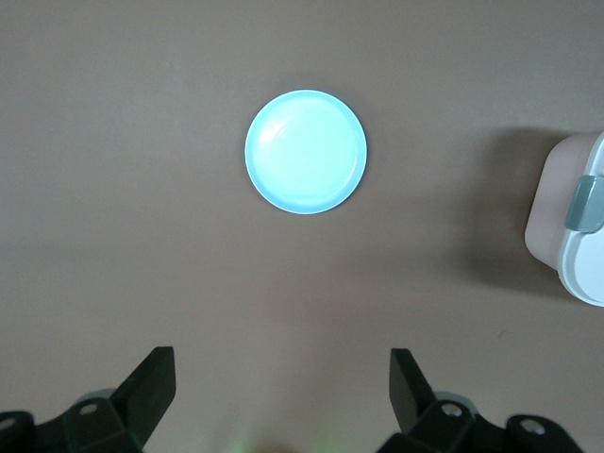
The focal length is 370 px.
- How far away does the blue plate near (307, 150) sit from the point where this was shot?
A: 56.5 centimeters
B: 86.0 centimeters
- A
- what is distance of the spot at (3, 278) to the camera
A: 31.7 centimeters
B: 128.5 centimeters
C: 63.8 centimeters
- C
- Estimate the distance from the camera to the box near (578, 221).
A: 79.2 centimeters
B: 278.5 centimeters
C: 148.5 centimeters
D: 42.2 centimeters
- D
